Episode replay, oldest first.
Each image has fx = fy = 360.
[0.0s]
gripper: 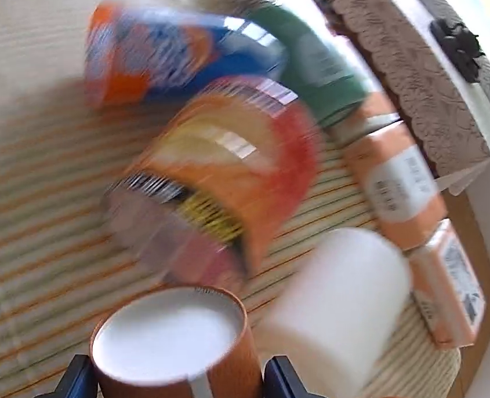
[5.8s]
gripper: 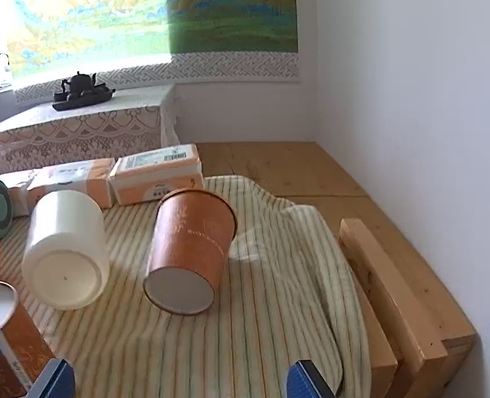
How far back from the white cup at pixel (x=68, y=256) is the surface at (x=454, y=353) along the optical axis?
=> 420 mm
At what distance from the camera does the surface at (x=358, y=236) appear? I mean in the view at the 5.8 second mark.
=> 434 mm
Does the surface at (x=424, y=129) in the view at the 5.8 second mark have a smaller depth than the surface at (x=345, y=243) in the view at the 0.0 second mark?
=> no
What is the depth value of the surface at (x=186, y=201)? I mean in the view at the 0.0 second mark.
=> 136 mm
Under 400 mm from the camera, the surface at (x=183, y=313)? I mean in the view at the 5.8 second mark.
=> yes
